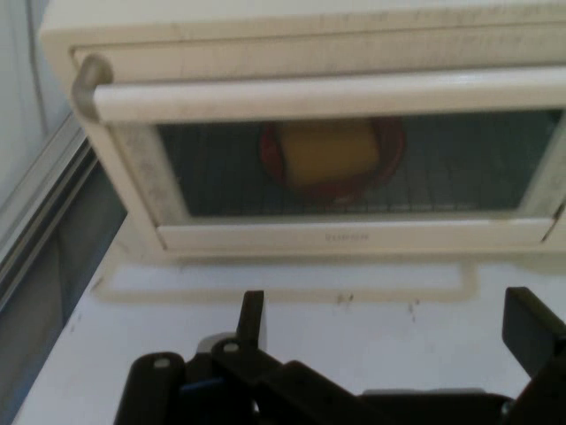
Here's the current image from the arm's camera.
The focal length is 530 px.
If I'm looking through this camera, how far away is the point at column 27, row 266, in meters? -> about 0.679 meters
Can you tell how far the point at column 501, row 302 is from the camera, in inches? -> about 21.9 inches
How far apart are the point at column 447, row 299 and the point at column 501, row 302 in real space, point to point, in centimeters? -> about 5.4 centimeters
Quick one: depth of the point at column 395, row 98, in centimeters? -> about 36.0 centimeters
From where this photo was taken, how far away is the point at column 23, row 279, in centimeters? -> about 67.5 centimeters
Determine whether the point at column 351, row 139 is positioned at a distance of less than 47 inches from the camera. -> yes
